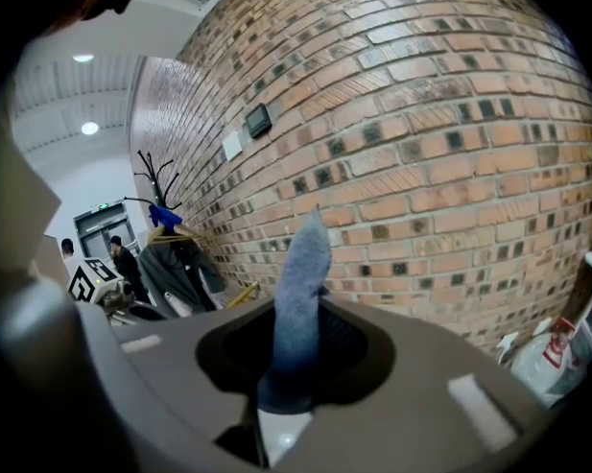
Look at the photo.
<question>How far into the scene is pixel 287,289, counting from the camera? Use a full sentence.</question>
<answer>The estimated depth of pixel 287,289 from the camera is 88mm.</answer>
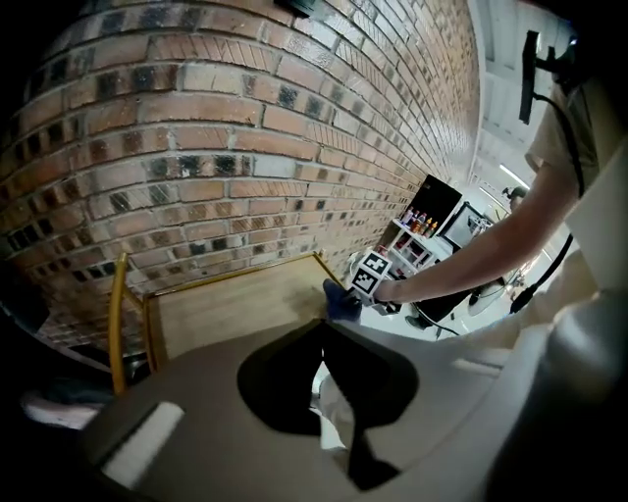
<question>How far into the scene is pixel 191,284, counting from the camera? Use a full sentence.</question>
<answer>The estimated depth of pixel 191,284 from the camera is 360mm.</answer>
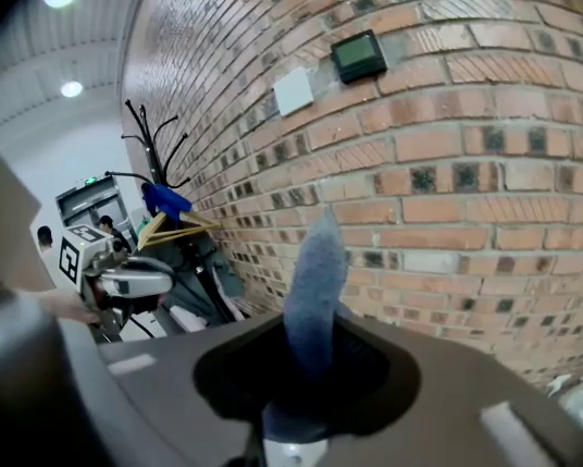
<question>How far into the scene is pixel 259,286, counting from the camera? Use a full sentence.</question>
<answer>The estimated depth of pixel 259,286 from the camera is 848mm.</answer>
